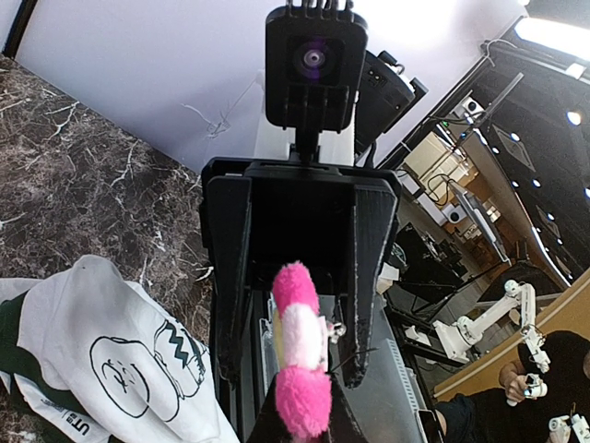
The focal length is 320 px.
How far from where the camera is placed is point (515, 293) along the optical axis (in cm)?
80.6

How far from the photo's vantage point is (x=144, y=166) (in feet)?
1.943

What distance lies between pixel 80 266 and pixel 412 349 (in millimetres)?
855

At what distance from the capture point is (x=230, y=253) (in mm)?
112

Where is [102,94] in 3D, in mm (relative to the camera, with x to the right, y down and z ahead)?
(-451, -300, 629)

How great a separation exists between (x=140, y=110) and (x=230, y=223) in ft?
2.276

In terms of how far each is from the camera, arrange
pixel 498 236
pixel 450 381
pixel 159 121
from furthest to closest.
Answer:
1. pixel 450 381
2. pixel 159 121
3. pixel 498 236

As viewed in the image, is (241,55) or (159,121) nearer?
(241,55)

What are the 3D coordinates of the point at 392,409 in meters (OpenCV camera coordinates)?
(0.213, 0.397, 0.559)

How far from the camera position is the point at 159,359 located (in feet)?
0.740

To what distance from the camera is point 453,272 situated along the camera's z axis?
342.6cm

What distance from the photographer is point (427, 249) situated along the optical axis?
11.509 feet

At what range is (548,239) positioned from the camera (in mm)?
4657

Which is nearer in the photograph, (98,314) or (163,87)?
(98,314)

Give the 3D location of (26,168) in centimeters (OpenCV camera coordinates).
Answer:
(-40.7, -7.9, 36.5)

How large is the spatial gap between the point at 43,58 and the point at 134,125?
31.8cm

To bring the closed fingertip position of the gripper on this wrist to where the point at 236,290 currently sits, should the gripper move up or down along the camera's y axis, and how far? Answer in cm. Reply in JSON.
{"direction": "up", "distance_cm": 3.1}

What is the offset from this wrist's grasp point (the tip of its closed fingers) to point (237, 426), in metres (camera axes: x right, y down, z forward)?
(-0.070, 0.208, 0.246)

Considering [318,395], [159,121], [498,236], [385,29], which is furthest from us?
[159,121]

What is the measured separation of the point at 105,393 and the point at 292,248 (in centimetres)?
17.3

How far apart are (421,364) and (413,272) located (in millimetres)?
3023

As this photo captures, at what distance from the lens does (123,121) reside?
676 millimetres

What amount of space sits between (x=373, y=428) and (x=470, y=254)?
191.19 inches

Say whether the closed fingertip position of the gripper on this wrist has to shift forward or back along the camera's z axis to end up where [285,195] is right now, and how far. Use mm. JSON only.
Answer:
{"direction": "forward", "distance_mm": 51}

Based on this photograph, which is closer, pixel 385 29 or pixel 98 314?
pixel 98 314

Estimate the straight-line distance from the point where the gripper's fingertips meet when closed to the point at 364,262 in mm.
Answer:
49

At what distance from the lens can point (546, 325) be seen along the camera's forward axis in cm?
155.7
